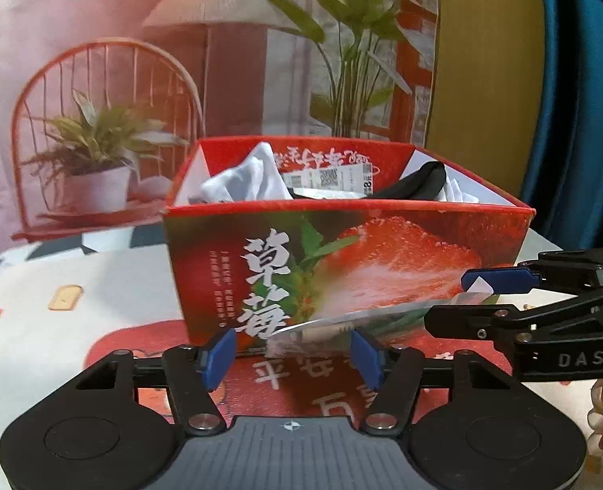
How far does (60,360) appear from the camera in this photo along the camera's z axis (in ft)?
0.608

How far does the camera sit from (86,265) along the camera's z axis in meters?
0.310

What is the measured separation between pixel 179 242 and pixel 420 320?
152 millimetres

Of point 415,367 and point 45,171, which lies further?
point 45,171

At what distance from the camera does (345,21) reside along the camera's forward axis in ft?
1.513

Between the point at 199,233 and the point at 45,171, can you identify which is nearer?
the point at 199,233

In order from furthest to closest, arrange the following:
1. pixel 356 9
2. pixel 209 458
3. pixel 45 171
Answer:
pixel 356 9 > pixel 45 171 > pixel 209 458

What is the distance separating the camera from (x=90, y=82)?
1.213 ft

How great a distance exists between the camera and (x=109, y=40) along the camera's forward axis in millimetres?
345

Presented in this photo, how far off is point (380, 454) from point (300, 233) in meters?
0.138

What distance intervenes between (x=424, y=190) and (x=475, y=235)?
0.090 m

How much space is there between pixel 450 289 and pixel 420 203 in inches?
3.79

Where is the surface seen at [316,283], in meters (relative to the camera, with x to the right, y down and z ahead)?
(0.010, 0.025, 0.196)

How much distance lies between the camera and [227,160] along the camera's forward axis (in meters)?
0.355

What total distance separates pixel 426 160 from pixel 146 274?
1.248ft

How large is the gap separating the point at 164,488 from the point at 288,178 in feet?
1.217

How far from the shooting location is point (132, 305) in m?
0.260

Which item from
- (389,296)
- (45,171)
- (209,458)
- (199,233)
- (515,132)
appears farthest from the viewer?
(515,132)

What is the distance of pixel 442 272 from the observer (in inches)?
8.60

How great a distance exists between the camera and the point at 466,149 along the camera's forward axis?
63.0 cm

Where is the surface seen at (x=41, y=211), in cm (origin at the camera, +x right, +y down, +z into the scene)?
(-53.0, -7.9, 43.9)

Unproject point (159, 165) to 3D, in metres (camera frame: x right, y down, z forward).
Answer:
(-0.264, -0.151, 0.501)

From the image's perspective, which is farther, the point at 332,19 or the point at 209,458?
the point at 332,19
